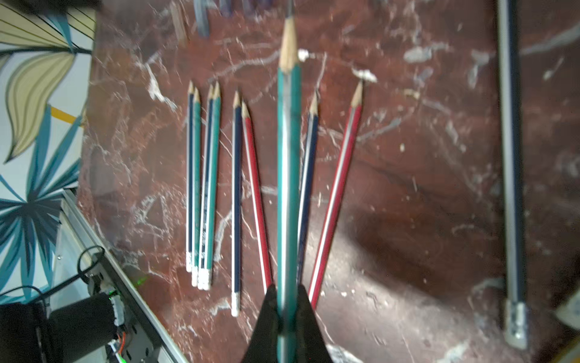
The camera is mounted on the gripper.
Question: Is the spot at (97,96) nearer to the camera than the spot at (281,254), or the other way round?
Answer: spot at (281,254)

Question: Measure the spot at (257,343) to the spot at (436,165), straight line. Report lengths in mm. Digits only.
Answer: 114

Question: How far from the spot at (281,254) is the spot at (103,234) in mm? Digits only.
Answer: 395

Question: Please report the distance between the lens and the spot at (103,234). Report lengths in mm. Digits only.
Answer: 338

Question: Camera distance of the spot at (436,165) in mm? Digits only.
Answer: 108

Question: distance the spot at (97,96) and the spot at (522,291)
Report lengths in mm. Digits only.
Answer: 522

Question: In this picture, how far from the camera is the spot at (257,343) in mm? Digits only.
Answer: 63

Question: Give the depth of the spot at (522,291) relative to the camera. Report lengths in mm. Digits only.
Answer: 91

